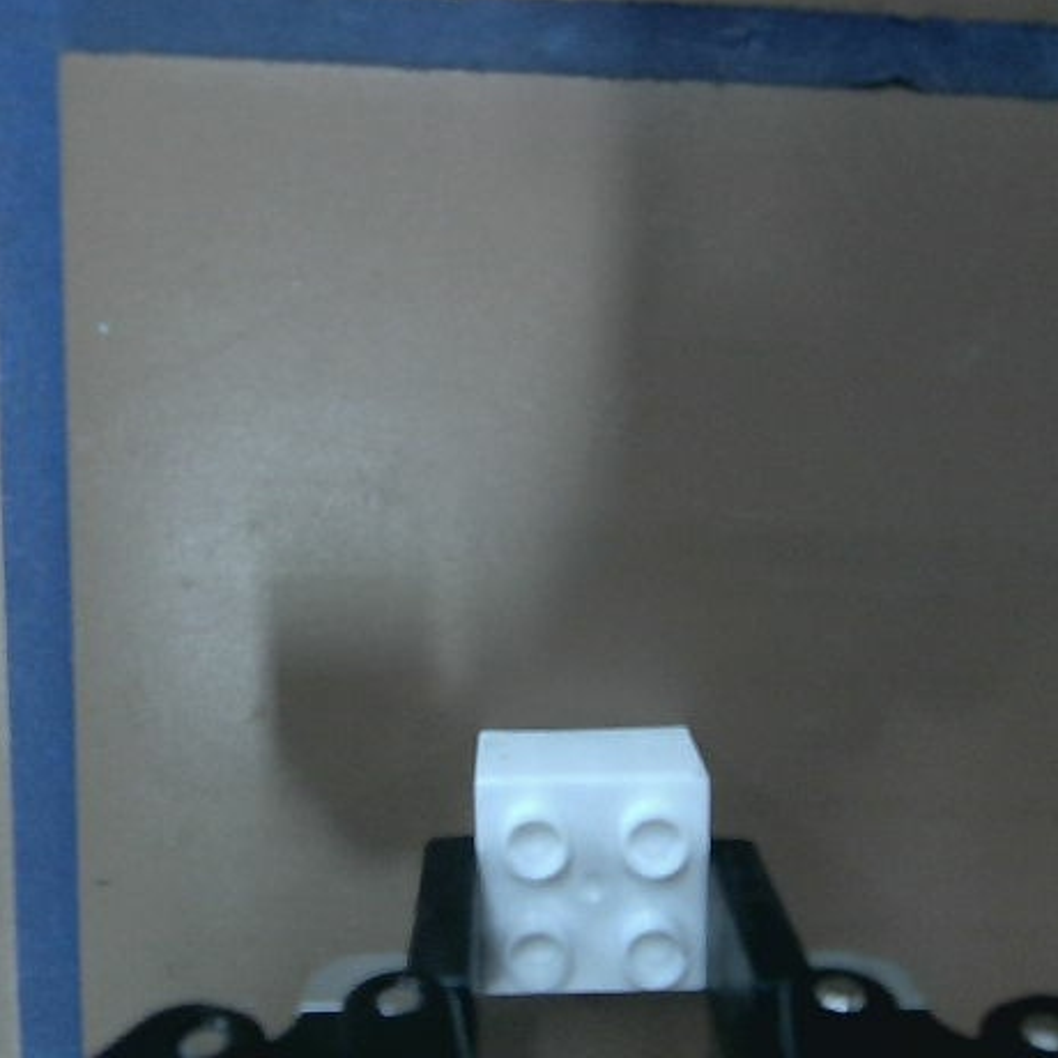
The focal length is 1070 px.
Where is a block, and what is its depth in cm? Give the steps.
Pixel: (592, 815)
Edges: (478, 864), (706, 858)
Apparent span = sqrt((706 - 478)^2 + (864 - 858)^2) = 228 px
Real span ≈ 3.2 cm
Depth = focal length * real span / apparent span = 1070 * 3.2 / 228 = 15.0 cm
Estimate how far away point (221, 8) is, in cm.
15.6
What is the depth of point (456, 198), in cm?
16.0
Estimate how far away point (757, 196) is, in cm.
16.0
